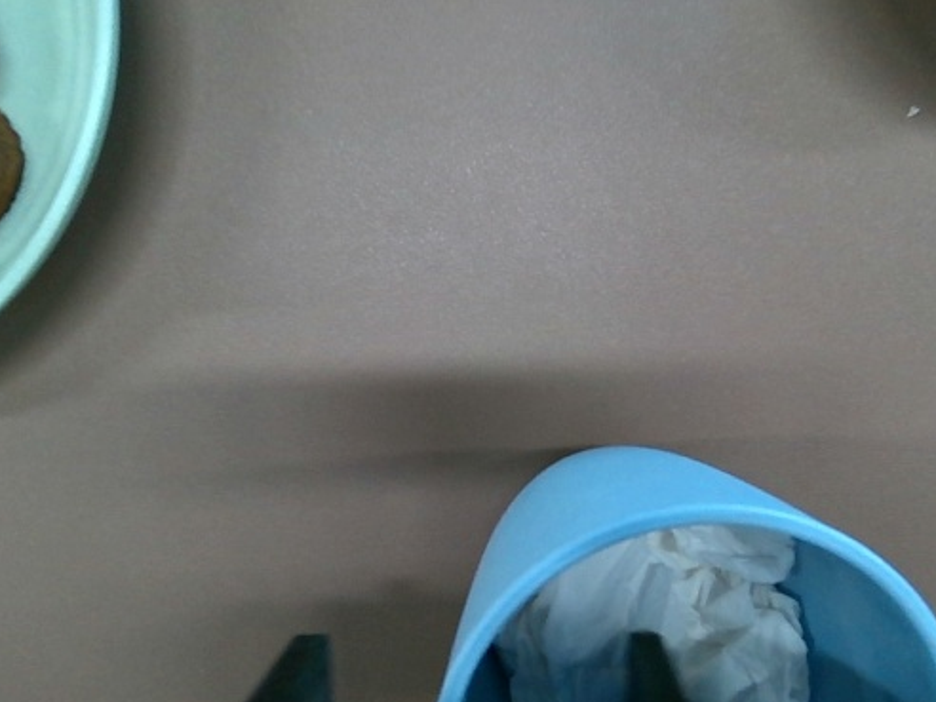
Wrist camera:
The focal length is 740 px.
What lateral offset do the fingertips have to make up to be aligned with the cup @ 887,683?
right 73 millimeters
